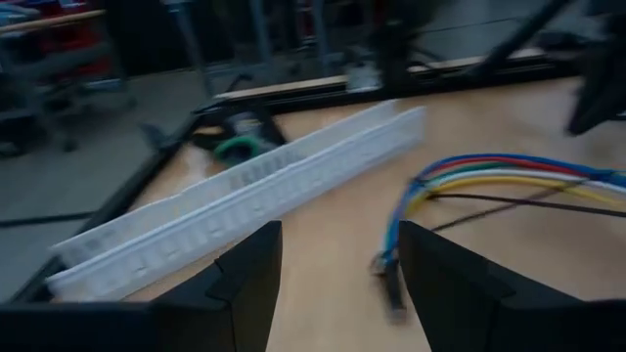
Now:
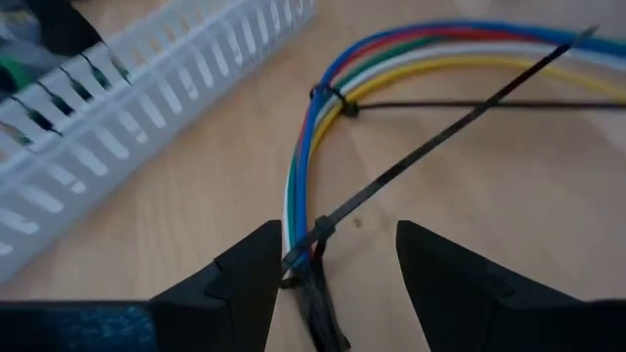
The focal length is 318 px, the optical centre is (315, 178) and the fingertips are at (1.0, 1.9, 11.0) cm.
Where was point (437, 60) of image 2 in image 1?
[501, 176]
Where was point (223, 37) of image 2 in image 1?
[362, 145]
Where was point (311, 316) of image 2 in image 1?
[394, 294]
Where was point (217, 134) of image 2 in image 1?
[344, 197]
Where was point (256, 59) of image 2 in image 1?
[378, 160]
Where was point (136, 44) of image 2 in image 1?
[311, 143]
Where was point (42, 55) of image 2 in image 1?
[263, 142]
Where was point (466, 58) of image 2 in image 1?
[519, 176]
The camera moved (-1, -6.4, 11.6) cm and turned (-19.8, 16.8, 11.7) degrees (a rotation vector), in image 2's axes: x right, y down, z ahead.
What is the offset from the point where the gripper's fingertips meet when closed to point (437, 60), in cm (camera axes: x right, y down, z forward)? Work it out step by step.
Match in image 1: (501, 176)
Lens distortion: small
Corrected for the turn = (501, 176) rotated by (19.8, -16.8, -11.7) degrees = (386, 40)
Parallax in x = 386 - 437 = -51 px
Pixels from centre = 386 - 315 = 71 px
Depth = (focal length × move right - pixels from centre × move ahead) / parallax = (318 × (-1) - 71 × 11.6) / (-51) = (-318 - 823.6) / (-51) = -1141.6 / (-51) = 22.4 cm
Right of the camera = (x - centre x) × depth / focal length = (437 - 315) × 22.4 / 318 = 8.6 cm
Down from the camera = (y - centre y) × depth / focal length = (60 - 178) × 22.4 / 318 = -8.3 cm
From the fingertips = (right, down, depth) - fingertips = (8.6, -8.3, 22.4) - (1.0, 1.9, 11.0) = (7.6, -10.2, 11.4) cm
Between the fingers? no
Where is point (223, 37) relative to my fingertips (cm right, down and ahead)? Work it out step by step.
Match in image 1: (362, 145)
Lens distortion: small
Corrected for the turn = (362, 145) rotated by (19.8, -16.8, -11.7) degrees = (247, 24)
Parallax in x = 247 - 223 = 24 px
Pixels from centre = 247 - 315 = -68 px
Depth = (focal length × move right - pixels from centre × move ahead) / parallax = (318 × (-1) - (-68) × 11.6) / 24 = (-318 - (-788.8)) / 24 = 470.8 / 24 = 19.6 cm
Right of the camera = (x - centre x) × depth / focal length = (223 - 315) × 19.6 / 318 = -5.7 cm
Down from the camera = (y - centre y) × depth / focal length = (37 - 178) × 19.6 / 318 = -8.7 cm
From the fingertips = (right, down, depth) - fingertips = (-5.7, -8.7, 19.6) - (1.0, 1.9, 11.0) = (-6.7, -10.6, 8.6) cm
Between the fingers? no
